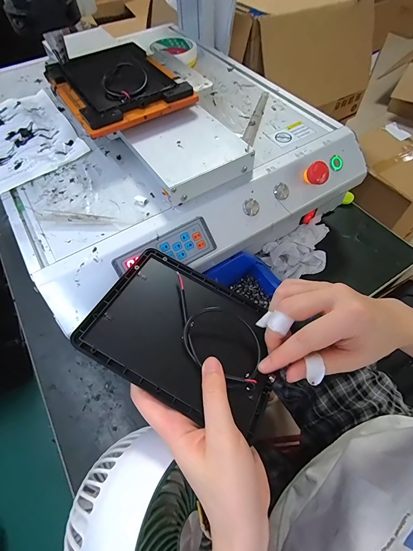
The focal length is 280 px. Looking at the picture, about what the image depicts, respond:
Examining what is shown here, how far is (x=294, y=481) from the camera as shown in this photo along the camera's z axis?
0.444m

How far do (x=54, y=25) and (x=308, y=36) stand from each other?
0.812 metres

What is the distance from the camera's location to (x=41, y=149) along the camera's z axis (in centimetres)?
39.4

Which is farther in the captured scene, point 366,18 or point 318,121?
point 366,18

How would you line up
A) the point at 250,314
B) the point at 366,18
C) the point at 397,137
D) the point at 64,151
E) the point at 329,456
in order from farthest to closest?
1. the point at 397,137
2. the point at 366,18
3. the point at 329,456
4. the point at 64,151
5. the point at 250,314

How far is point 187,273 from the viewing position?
0.916ft

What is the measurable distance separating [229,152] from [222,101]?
0.184m

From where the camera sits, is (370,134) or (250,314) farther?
(370,134)

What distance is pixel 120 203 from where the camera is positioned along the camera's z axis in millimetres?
341

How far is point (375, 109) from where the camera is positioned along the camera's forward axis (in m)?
2.193

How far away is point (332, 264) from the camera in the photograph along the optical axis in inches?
18.70

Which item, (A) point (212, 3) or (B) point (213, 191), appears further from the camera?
(A) point (212, 3)

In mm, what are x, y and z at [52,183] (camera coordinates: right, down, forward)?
(-198, -119, 366)

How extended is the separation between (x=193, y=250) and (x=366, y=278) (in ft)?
0.999

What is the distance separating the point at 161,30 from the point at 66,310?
0.705 meters

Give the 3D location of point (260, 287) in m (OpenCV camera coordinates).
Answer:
(0.080, 0.018, 0.421)

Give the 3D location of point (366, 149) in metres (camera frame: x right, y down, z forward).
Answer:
(0.761, -0.599, 1.348)

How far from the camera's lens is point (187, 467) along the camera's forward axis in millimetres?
194

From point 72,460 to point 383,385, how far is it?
0.512 meters

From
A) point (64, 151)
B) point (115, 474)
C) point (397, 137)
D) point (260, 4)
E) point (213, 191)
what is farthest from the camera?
point (397, 137)

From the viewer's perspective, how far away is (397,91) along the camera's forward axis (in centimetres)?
209.5

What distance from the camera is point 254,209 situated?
1.178ft
